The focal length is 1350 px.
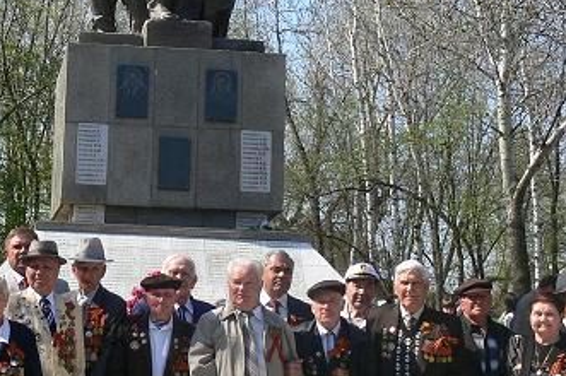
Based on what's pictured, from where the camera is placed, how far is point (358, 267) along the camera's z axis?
7.79 meters

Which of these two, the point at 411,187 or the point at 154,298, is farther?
the point at 411,187

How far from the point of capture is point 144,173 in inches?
450

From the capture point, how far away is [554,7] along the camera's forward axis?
16.8 m

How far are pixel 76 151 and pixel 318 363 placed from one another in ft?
15.3

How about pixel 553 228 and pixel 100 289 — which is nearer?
pixel 100 289

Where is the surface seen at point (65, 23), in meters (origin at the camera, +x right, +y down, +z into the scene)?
(-4.73, -3.60, 29.09)

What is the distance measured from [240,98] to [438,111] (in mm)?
19472

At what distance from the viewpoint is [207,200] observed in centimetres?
1154

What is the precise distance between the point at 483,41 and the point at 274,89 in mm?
13461

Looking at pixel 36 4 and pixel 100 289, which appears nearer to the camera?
pixel 100 289

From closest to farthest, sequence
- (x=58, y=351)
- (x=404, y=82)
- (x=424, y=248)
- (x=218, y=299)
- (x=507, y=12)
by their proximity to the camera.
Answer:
(x=58, y=351) < (x=218, y=299) < (x=507, y=12) < (x=404, y=82) < (x=424, y=248)

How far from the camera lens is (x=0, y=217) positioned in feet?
93.0

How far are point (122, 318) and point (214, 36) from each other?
17.1 ft

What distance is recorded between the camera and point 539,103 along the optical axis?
25.2m

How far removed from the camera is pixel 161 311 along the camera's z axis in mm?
7234

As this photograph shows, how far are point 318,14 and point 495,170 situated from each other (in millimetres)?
6782

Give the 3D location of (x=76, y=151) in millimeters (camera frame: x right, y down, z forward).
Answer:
(-1754, -310, 11360)

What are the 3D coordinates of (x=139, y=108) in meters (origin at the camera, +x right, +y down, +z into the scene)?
(-1.22, -0.68, 11.43)

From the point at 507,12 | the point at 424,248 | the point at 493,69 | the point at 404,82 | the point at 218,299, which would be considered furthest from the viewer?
the point at 424,248

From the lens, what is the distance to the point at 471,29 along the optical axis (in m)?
24.1

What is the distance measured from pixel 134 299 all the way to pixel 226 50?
4.48 meters

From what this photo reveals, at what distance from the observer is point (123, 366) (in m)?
7.18
